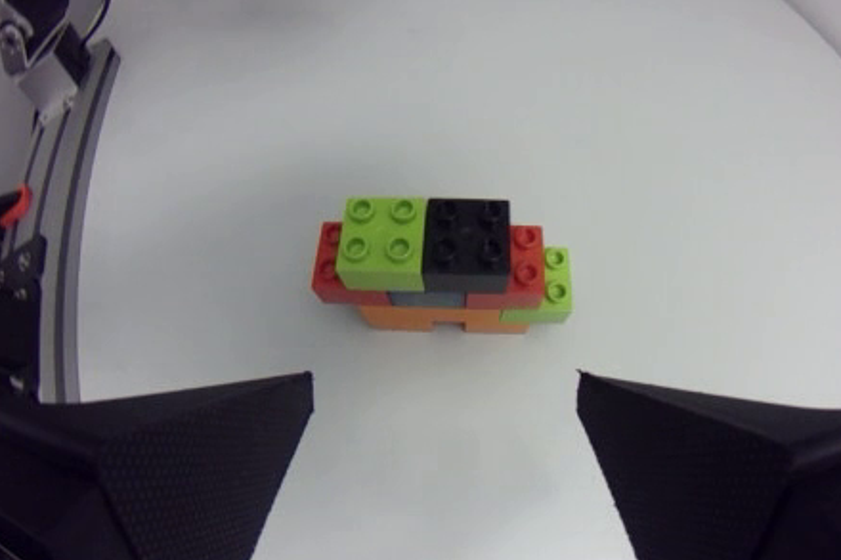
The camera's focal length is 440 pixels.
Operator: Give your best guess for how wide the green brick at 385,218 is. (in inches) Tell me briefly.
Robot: Roughly 1.2 inches.
